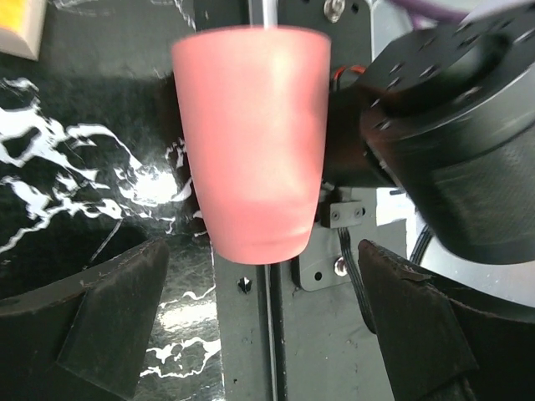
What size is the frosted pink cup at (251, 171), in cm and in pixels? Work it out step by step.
Actual span ≈ 10.6 cm
Endpoints: (251, 27), (251, 263)
Span in pixels = 263 − 27 = 236 px
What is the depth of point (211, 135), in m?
0.14
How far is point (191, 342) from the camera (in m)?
0.20
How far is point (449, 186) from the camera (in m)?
0.11
